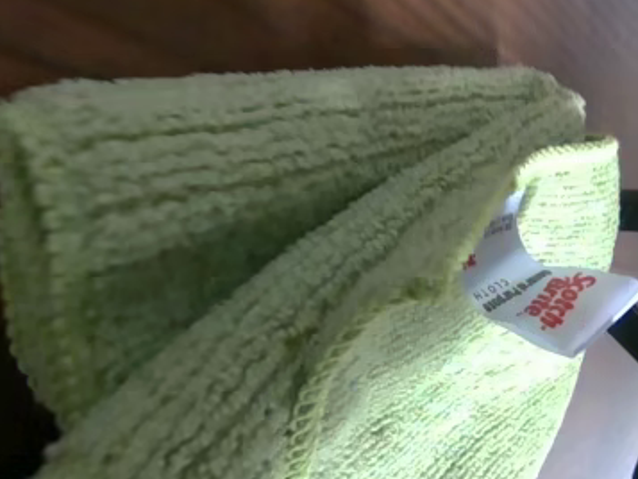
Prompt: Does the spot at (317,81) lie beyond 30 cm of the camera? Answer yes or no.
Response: No.

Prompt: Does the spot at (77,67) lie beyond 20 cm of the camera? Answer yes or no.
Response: No.

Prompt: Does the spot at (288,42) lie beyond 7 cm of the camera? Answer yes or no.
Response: Yes.

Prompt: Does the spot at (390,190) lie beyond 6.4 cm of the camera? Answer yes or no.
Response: Yes.

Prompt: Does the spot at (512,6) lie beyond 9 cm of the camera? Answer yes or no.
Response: Yes.

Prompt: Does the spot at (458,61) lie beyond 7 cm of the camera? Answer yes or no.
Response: Yes.

